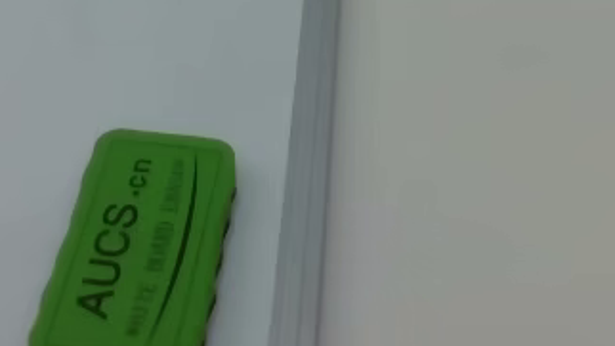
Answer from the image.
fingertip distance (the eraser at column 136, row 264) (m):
0.315
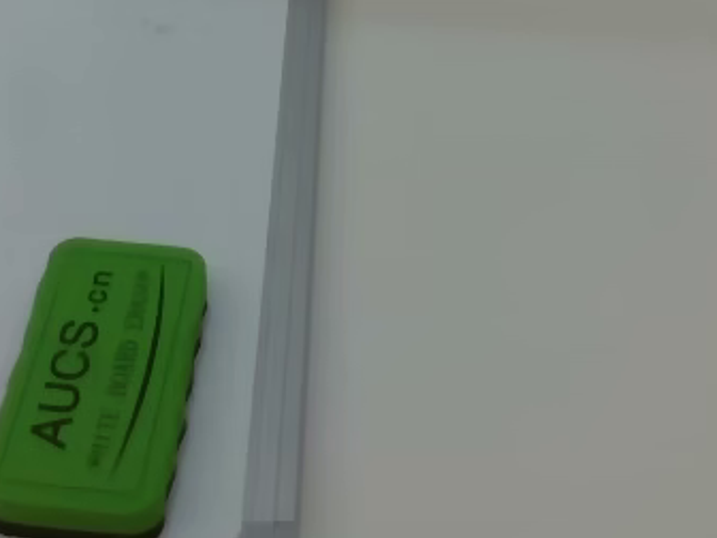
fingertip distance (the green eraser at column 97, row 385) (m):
0.316
